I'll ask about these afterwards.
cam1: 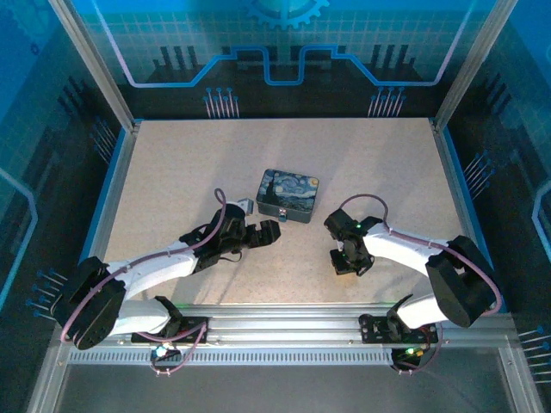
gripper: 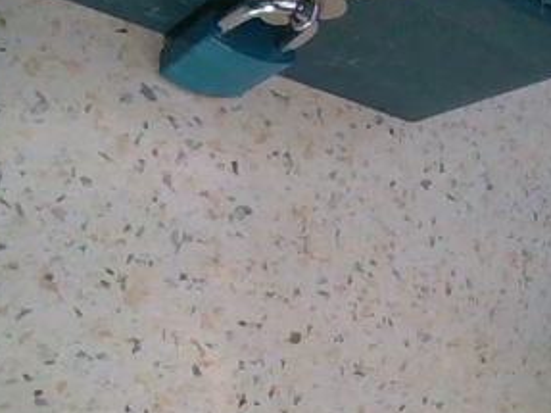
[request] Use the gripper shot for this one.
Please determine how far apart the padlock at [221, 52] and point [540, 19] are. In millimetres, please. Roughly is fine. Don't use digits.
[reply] Seventy-one millimetres.
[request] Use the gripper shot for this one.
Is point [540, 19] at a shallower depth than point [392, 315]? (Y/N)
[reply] Y.
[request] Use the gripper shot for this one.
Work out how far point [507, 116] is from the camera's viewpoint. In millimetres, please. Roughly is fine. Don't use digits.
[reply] Two hundred sixty-eight millimetres.
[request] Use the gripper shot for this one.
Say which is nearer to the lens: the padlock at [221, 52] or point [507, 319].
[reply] The padlock at [221, 52].
